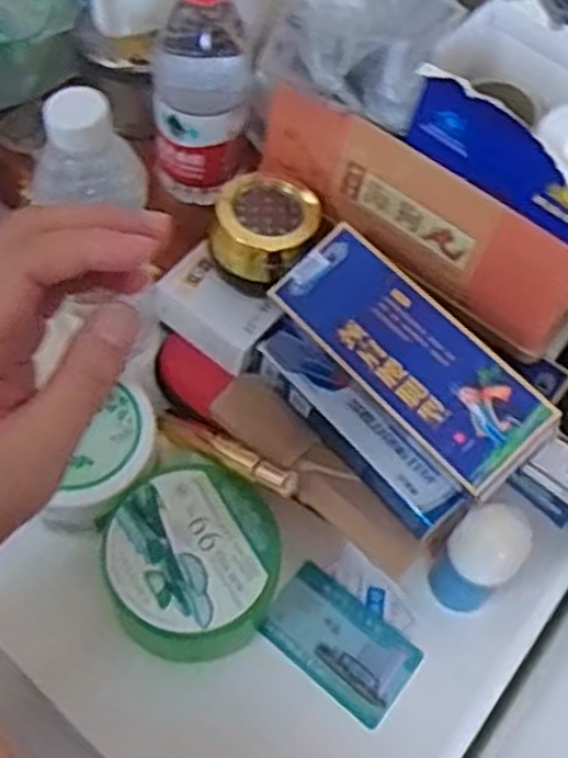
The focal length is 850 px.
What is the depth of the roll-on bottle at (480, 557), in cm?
47.7
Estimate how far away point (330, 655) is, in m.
0.490
